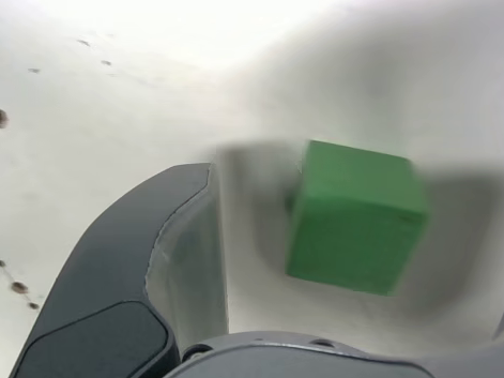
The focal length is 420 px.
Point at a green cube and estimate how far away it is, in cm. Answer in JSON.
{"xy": [360, 211], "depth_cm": 13.7}
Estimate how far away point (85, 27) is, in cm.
16.1
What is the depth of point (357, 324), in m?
0.22
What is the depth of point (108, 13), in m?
0.16
